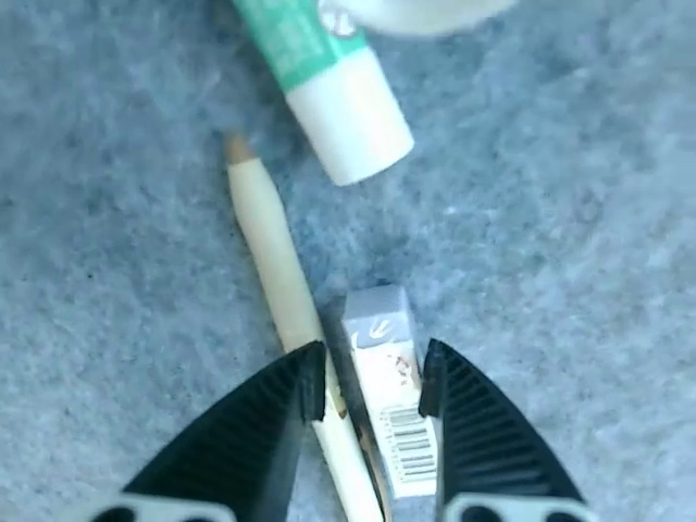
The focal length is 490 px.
**Question:** Estimate the distance that separates the small eraser at (386, 397) and the green-and-white glue stick at (321, 77). (Unit: cm) Just the number.
**Answer:** 7.6

**Question:** Estimate the real-world distance between pixel (646, 303) and the cream pencil at (271, 262). (Unit: cm) Just the number.
**Answer:** 9.7

**Question:** depth of pixel (646, 303)
(Unit: cm) Just the number.
**Answer:** 12.8

